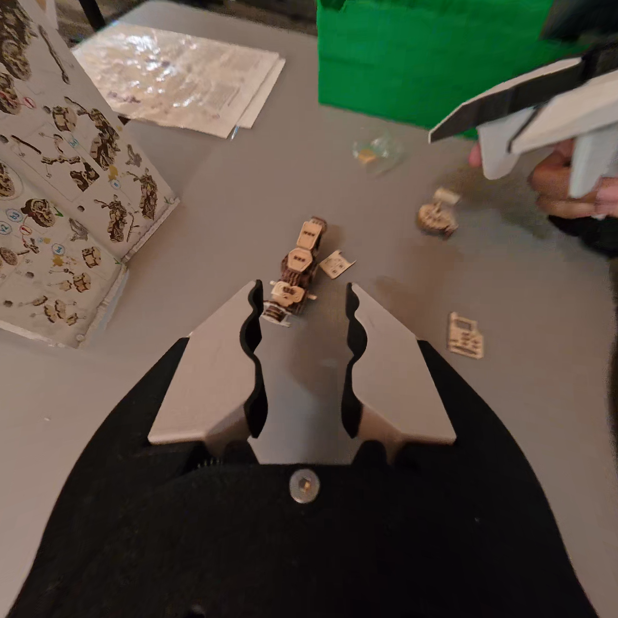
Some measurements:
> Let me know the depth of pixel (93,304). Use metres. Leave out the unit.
0.208
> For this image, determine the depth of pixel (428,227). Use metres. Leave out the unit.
0.268
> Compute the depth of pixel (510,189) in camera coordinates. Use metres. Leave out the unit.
0.317
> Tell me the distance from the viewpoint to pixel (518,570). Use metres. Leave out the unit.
0.040
